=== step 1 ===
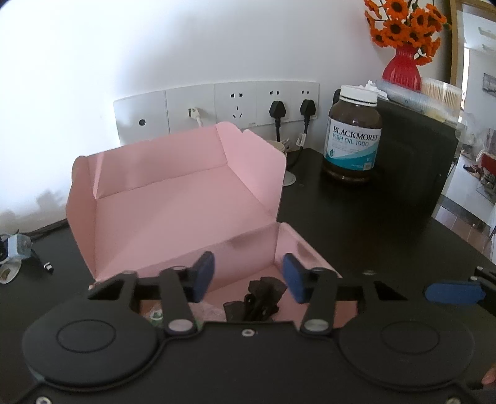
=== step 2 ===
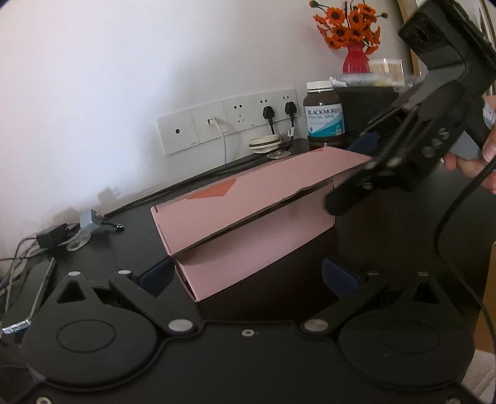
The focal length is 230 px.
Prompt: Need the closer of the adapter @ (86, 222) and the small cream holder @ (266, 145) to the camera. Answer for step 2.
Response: the adapter

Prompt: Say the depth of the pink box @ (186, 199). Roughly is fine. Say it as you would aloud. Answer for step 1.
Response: nine inches

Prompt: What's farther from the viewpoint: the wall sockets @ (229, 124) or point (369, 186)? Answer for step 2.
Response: the wall sockets @ (229, 124)

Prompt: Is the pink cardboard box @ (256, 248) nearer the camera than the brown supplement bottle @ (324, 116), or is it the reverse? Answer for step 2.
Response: the pink cardboard box

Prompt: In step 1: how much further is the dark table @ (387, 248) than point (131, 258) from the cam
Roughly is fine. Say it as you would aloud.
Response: four inches

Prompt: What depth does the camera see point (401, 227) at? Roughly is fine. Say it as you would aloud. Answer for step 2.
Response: nine inches

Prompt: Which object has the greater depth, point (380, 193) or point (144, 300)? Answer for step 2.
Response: point (380, 193)

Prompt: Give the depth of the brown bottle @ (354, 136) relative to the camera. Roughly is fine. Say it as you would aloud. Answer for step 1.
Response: thirteen inches

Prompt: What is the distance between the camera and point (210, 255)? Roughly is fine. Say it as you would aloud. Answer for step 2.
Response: seven inches

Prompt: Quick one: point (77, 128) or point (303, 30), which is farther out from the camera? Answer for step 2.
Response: point (303, 30)

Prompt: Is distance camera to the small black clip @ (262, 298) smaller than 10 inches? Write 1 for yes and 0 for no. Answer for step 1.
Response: 1

